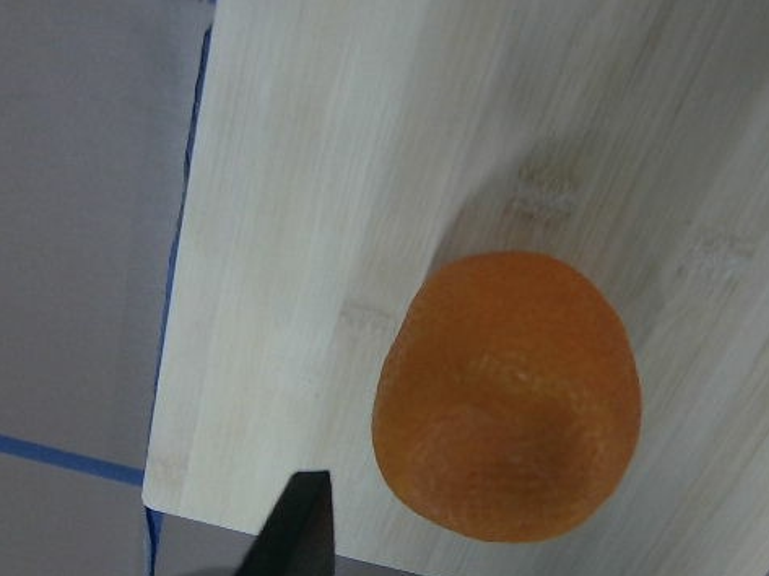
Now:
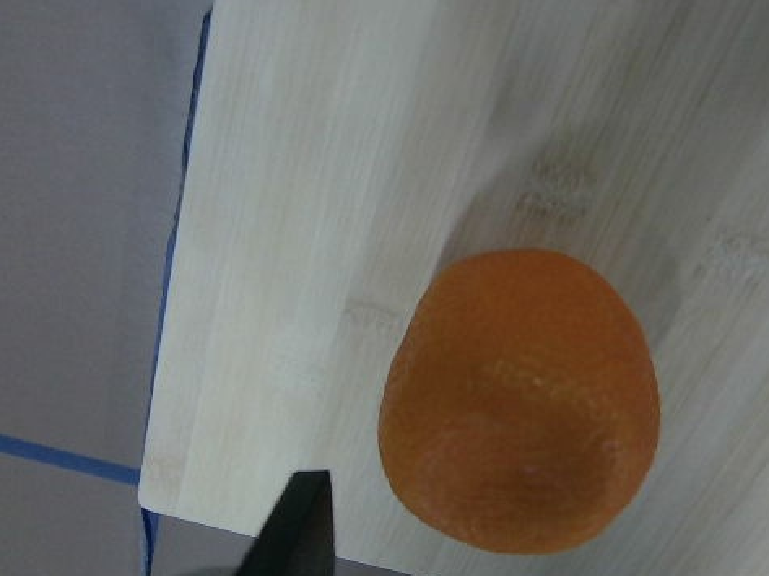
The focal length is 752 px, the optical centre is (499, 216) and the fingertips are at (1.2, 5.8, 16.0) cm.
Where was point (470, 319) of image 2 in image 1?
[458, 317]
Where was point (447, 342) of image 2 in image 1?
[436, 339]
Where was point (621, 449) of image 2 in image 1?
[602, 440]
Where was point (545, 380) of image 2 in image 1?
[529, 374]
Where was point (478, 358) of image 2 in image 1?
[466, 354]
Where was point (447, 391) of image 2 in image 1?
[436, 385]
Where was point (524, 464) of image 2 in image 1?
[510, 454]
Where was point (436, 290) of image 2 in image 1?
[427, 291]
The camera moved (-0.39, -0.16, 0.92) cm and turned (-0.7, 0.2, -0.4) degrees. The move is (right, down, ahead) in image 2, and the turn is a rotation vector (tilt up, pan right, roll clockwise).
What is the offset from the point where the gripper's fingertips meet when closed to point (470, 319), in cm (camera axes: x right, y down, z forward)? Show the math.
Same point in image 1: (458, 317)
Lens distortion: small
With the camera's turn undone = (458, 317) rotated by (0.7, -0.2, 0.4) degrees = (455, 307)
Shift in x = 455 - 470 = -15 px
Pixels from centre = 455 - 499 = -44 px
Depth = (focal length * move right - pixels from centre * move ahead) / shift = (752 * (-0.39) - (-44) * 0.92) / (-15) = (-293.28 - (-40.48)) / (-15) = -252.8 / (-15) = 16.9 cm
Right of the camera = (x - centre x) * depth / focal length = (470 - 499) * 16.9 / 752 = -0.7 cm
Down from the camera = (y - centre y) * depth / focal length = (319 - 216) * 16.9 / 752 = 2.3 cm
Offset = (right, down, depth) - fingertips = (-0.7, 2.3, 16.9) - (1.2, 5.8, 16.0) = (-1.9, -3.5, 0.9) cm
Between the fingers? no
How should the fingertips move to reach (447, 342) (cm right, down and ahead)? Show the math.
Same point in image 1: (436, 339)
Lens distortion: small
With the camera's turn undone = (436, 339) rotated by (0.7, -0.2, 0.4) degrees = (433, 329)
Shift in x = 433 - 447 = -14 px
Pixels from centre = 433 - 499 = -66 px
Depth = (focal length * move right - pixels from centre * move ahead) / shift = (752 * (-0.39) - (-66) * 0.92) / (-14) = (-293.28 - (-60.72)) / (-14) = -232.56 / (-14) = 16.6 cm
Right of the camera = (x - centre x) * depth / focal length = (447 - 499) * 16.6 / 752 = -1.1 cm
Down from the camera = (y - centre y) * depth / focal length = (342 - 216) * 16.6 / 752 = 2.8 cm
Offset = (right, down, depth) - fingertips = (-1.1, 2.8, 16.6) - (1.2, 5.8, 16.0) = (-2.3, -3.0, 0.6) cm
Between the fingers? no
